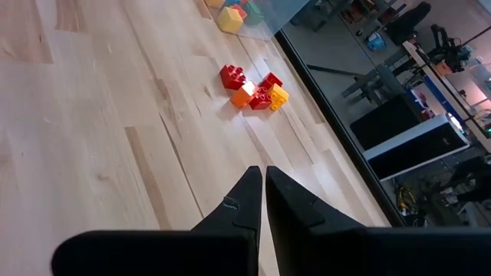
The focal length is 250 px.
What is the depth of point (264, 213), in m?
0.097
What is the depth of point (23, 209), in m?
0.178
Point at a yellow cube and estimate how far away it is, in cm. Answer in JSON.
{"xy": [229, 20], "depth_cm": 44.8}
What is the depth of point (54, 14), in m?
0.276
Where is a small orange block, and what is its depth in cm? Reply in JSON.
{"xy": [244, 95], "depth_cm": 36.3}
